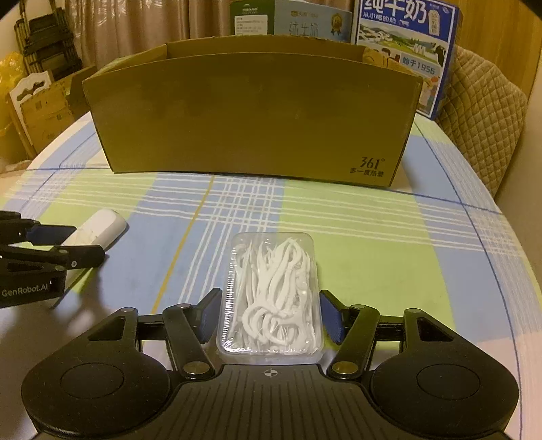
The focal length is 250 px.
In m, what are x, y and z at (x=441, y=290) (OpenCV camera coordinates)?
(0.140, 0.046, 0.170)

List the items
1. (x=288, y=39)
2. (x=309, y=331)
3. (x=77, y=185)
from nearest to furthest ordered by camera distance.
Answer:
(x=309, y=331), (x=77, y=185), (x=288, y=39)

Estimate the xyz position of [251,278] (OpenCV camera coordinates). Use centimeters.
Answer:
(-1.0, 2.4, 13.5)

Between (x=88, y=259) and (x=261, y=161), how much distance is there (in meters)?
0.185

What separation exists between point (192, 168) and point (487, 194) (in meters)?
0.402

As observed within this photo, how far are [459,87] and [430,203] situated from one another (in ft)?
1.617

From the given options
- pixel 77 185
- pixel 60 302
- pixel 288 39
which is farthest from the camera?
pixel 288 39

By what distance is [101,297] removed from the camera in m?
0.162

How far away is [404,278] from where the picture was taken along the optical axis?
0.180 m

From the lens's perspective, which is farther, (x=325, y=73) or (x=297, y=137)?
(x=297, y=137)

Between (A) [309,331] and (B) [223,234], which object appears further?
(B) [223,234]

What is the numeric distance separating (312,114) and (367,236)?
4.61 inches

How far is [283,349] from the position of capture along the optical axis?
108 millimetres

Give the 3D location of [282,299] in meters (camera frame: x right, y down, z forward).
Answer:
(0.006, 0.033, 0.126)

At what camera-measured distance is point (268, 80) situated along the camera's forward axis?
181 mm

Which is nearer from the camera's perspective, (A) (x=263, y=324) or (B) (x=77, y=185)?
(A) (x=263, y=324)

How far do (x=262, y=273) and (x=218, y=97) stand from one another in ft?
0.518

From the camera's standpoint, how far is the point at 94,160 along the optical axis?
29.8cm

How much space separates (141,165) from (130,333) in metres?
0.248

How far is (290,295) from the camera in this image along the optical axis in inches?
5.02

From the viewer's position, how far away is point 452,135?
52.0cm

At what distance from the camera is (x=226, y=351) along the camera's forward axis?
0.351 feet

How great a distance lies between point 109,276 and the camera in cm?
17.6
